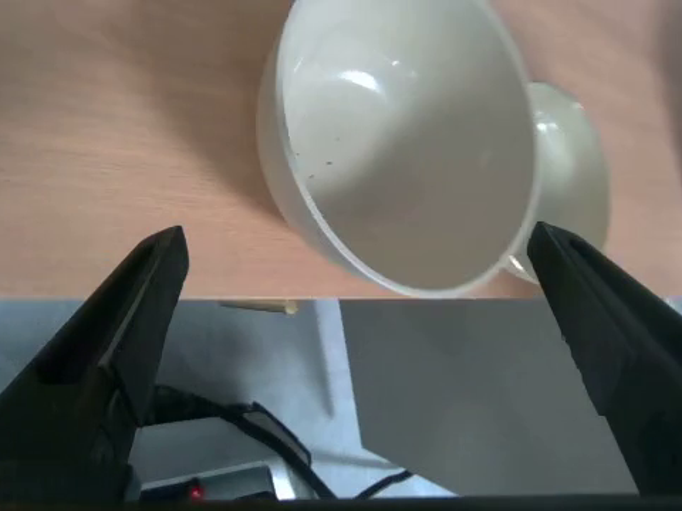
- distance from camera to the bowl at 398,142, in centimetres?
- 24.5 centimetres
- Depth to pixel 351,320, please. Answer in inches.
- 39.8 inches
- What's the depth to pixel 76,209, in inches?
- 6.5 inches
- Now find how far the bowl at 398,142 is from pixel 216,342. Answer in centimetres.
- 81.4 centimetres
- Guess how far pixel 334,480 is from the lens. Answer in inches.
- 44.3 inches
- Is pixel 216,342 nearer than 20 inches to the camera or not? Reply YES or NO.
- NO
